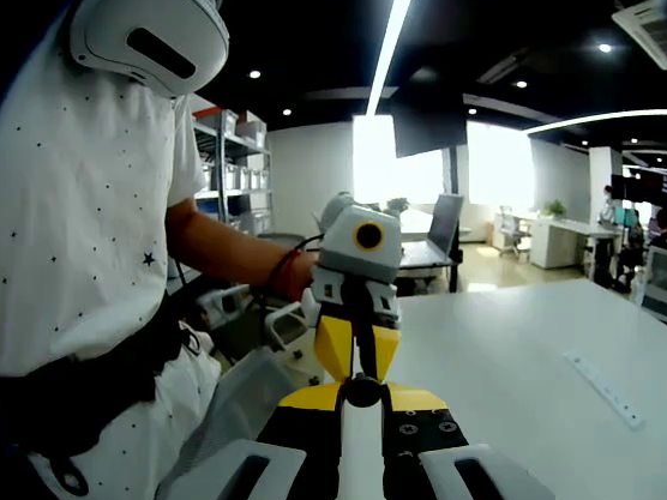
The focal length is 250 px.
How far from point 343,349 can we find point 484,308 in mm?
712

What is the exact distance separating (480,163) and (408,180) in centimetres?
156.3

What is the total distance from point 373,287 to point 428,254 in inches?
31.18

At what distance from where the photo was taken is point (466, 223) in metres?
4.432

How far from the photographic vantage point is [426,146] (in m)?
0.900

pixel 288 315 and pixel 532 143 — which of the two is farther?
pixel 532 143

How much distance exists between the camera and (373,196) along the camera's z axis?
442.6 cm

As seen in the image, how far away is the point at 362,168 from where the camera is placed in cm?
436.3

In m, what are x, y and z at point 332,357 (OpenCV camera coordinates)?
(-0.001, 0.072, 0.160)

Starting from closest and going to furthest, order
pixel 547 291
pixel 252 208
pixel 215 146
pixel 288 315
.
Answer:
pixel 547 291
pixel 288 315
pixel 215 146
pixel 252 208

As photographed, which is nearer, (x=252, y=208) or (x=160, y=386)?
(x=160, y=386)

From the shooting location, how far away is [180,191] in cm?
31.8

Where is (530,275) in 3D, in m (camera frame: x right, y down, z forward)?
(2.792, 0.326, 2.817)

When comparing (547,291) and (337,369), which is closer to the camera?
(337,369)

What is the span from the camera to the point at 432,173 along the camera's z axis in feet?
13.799

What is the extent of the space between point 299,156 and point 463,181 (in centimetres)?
313.7

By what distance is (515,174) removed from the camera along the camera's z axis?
4.050m

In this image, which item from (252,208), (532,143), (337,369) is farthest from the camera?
(532,143)

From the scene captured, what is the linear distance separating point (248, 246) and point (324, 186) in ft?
14.105

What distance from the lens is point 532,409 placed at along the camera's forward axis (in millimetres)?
284

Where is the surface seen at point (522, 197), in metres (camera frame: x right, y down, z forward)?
(3.844, -1.158, 4.112)

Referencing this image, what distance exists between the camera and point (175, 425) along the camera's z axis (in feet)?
0.526

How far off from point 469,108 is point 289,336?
474.3 cm
